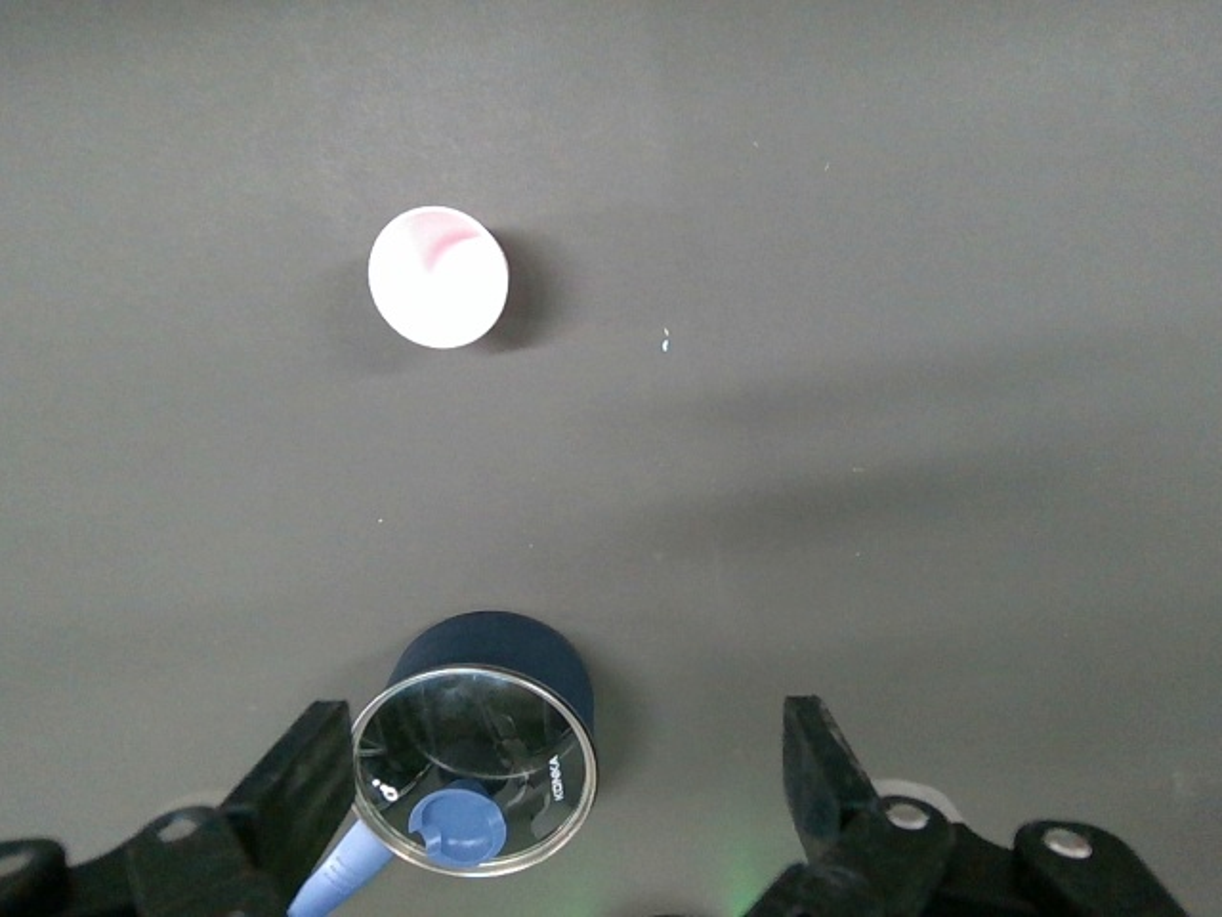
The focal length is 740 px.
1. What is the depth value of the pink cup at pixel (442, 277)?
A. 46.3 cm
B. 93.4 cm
A. 46.3 cm
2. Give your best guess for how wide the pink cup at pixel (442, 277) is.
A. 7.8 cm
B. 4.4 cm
A. 7.8 cm
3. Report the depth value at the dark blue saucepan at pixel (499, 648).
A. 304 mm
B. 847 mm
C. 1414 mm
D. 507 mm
D. 507 mm
